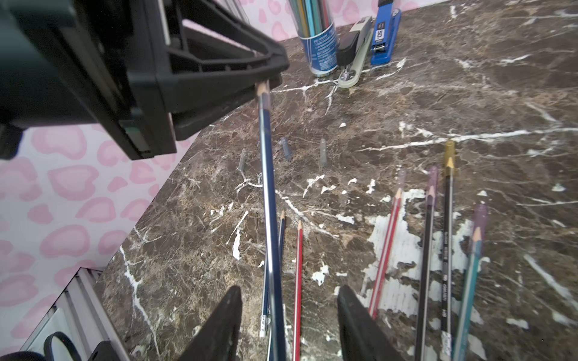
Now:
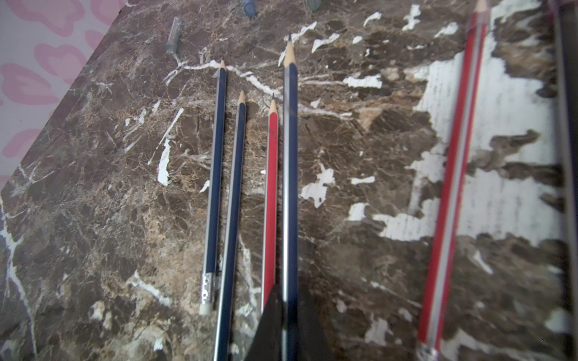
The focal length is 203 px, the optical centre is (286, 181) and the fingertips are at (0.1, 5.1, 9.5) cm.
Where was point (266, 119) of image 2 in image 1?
[296, 230]
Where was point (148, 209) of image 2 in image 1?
[227, 273]
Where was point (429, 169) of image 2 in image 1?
[371, 273]
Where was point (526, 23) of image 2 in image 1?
[418, 205]
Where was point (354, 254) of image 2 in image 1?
[335, 312]
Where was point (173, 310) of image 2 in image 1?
[243, 334]
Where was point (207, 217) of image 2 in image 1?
[263, 283]
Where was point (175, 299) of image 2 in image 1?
[245, 328]
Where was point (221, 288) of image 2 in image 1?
[270, 324]
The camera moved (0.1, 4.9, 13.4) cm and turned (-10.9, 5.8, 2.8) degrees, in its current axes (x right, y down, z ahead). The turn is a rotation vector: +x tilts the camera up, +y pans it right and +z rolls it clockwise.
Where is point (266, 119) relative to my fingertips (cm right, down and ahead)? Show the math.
Same point in image 1: (296, 230)
Lens distortion: small, but non-square pixels can throw off triangulation
Depth ≈ 14.4 cm
Right of the camera ≈ -1.4 cm
Down from the camera ≈ -4.1 cm
Offset = (right, down, depth) − fingertips = (-1.4, -4.1, 14.4) − (0.1, 5.1, 9.5) = (-1.5, -9.2, 4.9) cm
Between the fingers? no
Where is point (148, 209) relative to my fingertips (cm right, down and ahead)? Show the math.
Same point in image 1: (227, 273)
Lens distortion: small
Corrected for the turn = (227, 273) rotated by (10.9, -5.8, -2.8) degrees = (212, 235)
Shift in x = 212 − 148 = 64 px
Pixels from centre = 212 − 286 = -74 px
Depth = (focal length × move right − pixels from centre × move ahead) / shift = (203 × 0.1 − (-74) × 13.4) / 64 = (20.3 − (-991.6)) / 64 = 1011.9 / 64 = 15.8 cm
Right of the camera = (x − centre x) × depth / focal length = (148 − 286) × 15.8 / 203 = -10.7 cm
Down from the camera = (y − centre y) × depth / focal length = (209 − 181) × 15.8 / 203 = 2.2 cm
Offset = (right, down, depth) − fingertips = (-10.7, 2.2, 15.8) − (0.1, 5.1, 9.5) = (-10.8, -2.9, 6.3) cm
Between the fingers? no
